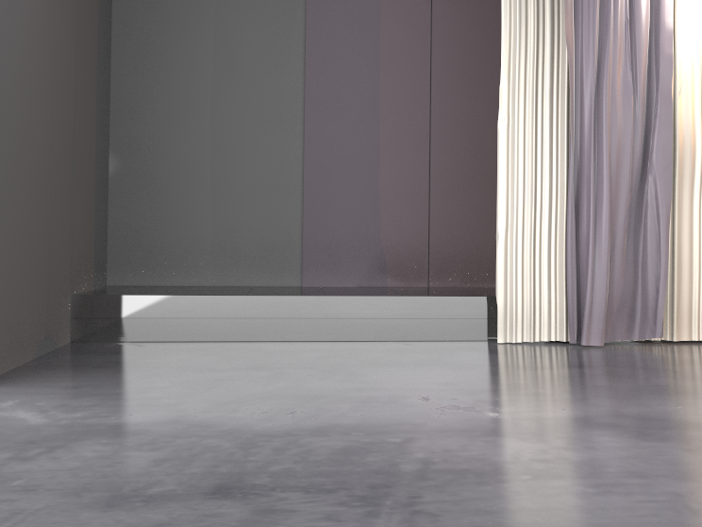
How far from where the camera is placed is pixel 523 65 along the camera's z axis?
544cm

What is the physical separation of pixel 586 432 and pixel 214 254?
4.07 meters

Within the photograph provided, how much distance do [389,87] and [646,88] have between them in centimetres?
202

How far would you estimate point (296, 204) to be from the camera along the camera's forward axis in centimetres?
654

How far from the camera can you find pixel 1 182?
4091 millimetres

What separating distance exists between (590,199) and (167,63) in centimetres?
336

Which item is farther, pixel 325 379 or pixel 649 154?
pixel 649 154

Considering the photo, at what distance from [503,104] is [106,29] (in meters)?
3.00

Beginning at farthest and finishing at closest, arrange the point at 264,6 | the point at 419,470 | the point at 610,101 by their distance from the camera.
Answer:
the point at 264,6 > the point at 610,101 > the point at 419,470

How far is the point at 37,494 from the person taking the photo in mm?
2263

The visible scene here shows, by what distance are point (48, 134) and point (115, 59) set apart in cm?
177

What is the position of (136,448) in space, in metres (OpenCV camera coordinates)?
(-0.68, 0.59, 2.75)

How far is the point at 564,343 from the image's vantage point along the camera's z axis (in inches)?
218

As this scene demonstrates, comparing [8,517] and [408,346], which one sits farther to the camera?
[408,346]

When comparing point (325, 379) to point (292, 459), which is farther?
point (325, 379)

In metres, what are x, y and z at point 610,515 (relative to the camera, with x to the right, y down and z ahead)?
(0.65, 0.62, 2.08)

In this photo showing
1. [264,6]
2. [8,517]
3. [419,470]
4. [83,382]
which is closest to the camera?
[8,517]

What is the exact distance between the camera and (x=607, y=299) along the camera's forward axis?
5.33m

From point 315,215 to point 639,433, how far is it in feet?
12.9

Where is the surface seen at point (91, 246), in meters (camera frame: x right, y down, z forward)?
(-1.81, -0.12, 5.96)

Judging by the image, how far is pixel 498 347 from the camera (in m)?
5.32

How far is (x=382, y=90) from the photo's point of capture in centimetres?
654

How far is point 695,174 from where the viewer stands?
5.56 m
